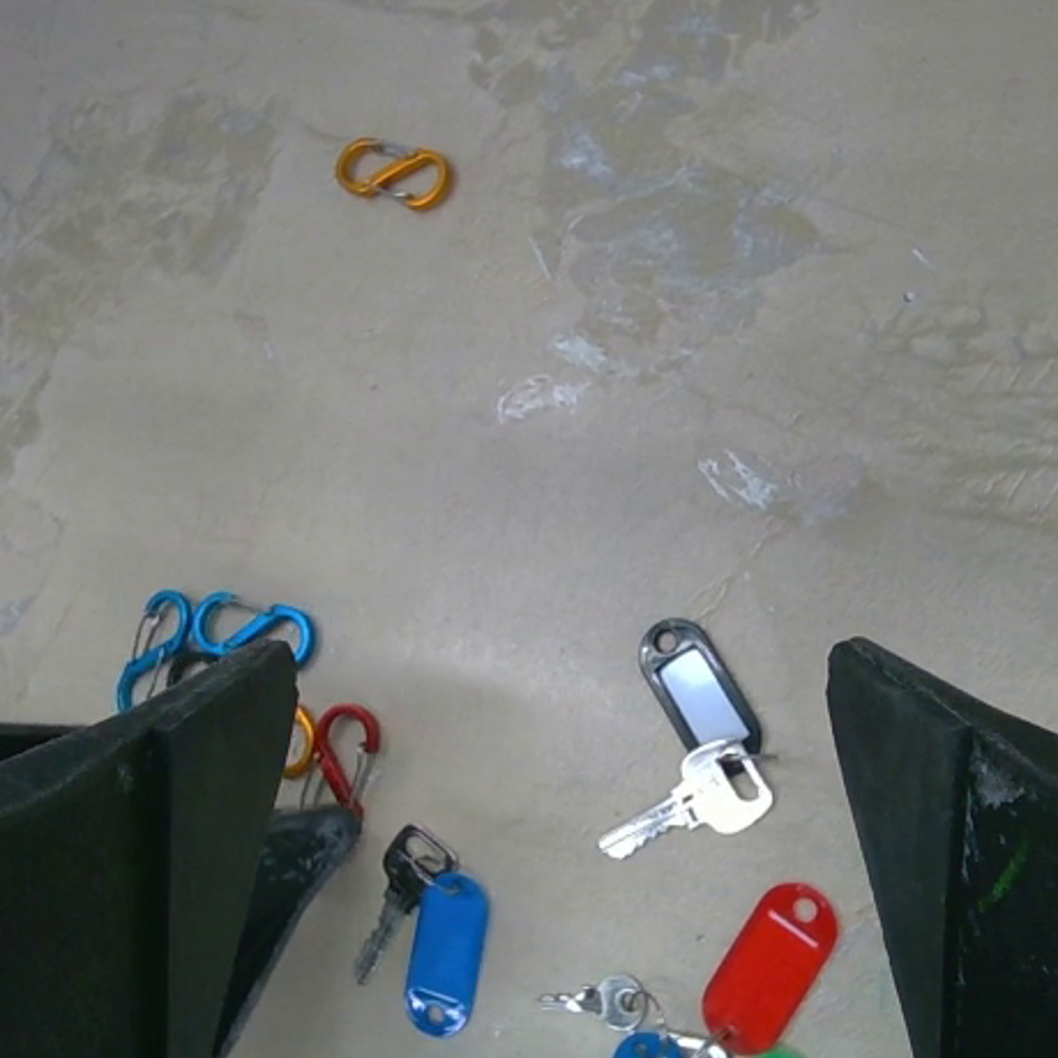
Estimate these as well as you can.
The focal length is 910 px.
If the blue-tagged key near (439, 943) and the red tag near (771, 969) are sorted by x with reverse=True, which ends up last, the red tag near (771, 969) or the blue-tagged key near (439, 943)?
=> the blue-tagged key
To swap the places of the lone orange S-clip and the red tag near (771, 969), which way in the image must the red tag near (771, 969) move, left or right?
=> left
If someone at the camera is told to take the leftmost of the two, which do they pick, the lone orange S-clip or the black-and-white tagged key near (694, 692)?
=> the lone orange S-clip
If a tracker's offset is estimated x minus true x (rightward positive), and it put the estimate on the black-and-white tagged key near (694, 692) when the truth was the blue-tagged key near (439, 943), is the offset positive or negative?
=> positive
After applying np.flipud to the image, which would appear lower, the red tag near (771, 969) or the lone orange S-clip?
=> the lone orange S-clip
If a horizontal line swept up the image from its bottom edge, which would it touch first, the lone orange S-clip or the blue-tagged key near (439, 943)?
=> the blue-tagged key
